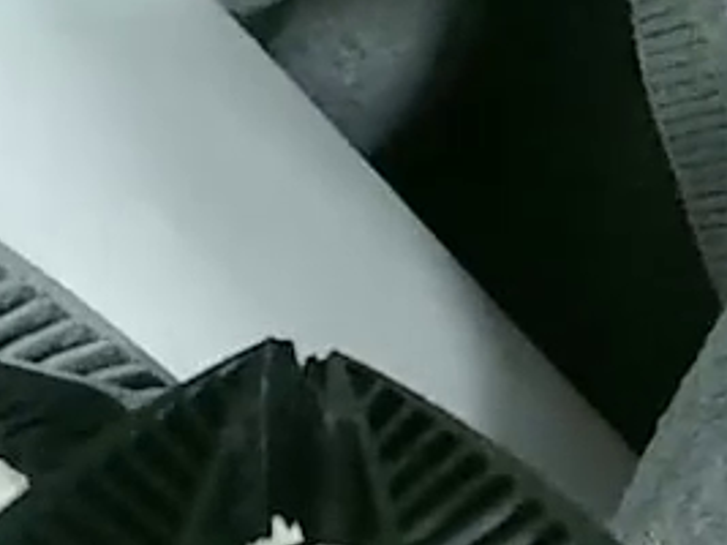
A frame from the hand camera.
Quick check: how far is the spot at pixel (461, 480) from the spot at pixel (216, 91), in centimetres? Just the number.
36.6
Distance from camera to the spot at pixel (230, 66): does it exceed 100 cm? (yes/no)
No.
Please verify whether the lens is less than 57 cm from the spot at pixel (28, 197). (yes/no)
Yes.
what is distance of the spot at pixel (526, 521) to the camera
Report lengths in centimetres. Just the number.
9.8
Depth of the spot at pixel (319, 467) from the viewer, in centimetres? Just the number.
11.7
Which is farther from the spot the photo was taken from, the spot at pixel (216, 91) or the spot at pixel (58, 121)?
spot at pixel (216, 91)
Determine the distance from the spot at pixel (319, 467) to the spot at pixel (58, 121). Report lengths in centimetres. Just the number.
29.3
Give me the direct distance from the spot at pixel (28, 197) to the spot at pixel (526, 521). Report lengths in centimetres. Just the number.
28.4
